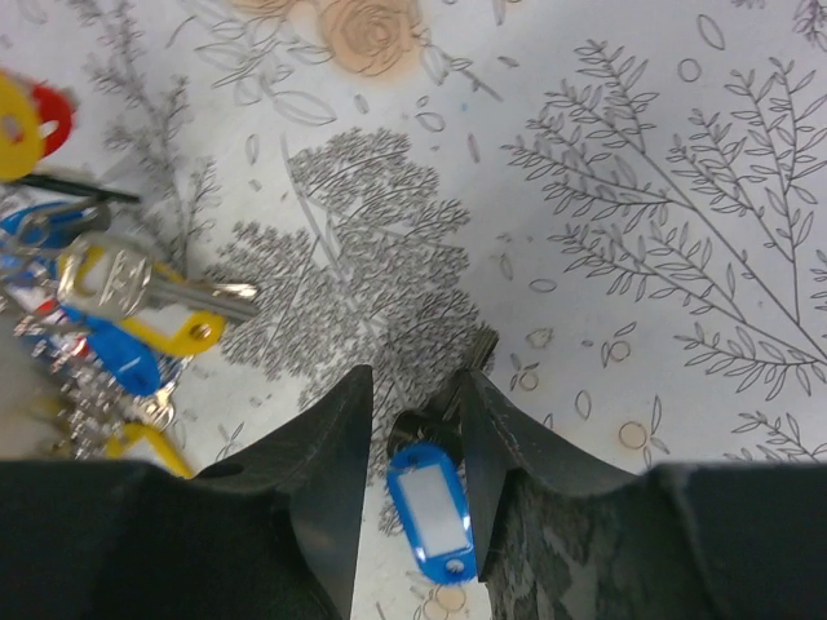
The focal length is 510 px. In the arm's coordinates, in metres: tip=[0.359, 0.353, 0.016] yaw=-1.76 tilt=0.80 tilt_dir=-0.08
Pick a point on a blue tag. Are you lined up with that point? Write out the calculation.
Blue tag: at (423, 481)
Going straight down, the gripper lands at: (419, 372)
Gap right in the image: about 0.001 m
Gap up in the image: about -0.036 m
Image right, in the arm's axes = (cos(yaw), sin(yaw)) = (cos(-1.76), sin(-1.76)) = (-0.188, -0.982)
Image up, in the arm's axes = (-sin(yaw), cos(yaw)) = (0.982, -0.188)
Move = gap right * image right + gap up * image up = 0.001 * (-0.188, -0.982) + (-0.036) * (0.982, -0.188) = (-0.036, 0.006) m
New position = tip + move = (0.359, 0.353) + (-0.036, 0.006) = (0.323, 0.359) m
Distance to move = sqrt((-0.036)^2 + 0.006^2) = 0.036 m
Lined up (within 0.02 m)? 0.036 >= 0.02, so no
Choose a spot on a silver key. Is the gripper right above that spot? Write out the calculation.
Silver key: at (133, 287)
Going straight down, the gripper lands at: (419, 372)
Gap right in the image: about -0.078 m
Gap up in the image: about 0.027 m
Image right, in the arm's axes = (cos(yaw), sin(yaw)) = (cos(-1.76), sin(-1.76)) = (-0.188, -0.982)
Image up, in the arm's axes = (-sin(yaw), cos(yaw)) = (0.982, -0.188)
Move = gap right * image right + gap up * image up = -0.078 * (-0.188, -0.982) + 0.027 * (0.982, -0.188) = (0.041, 0.072) m
New position = tip + move = (0.359, 0.353) + (0.041, 0.072) = (0.400, 0.425) m
Distance to move = sqrt(0.041^2 + 0.072^2) = 0.083 m
Lined up (within 0.02 m)? 0.083 >= 0.02, so no
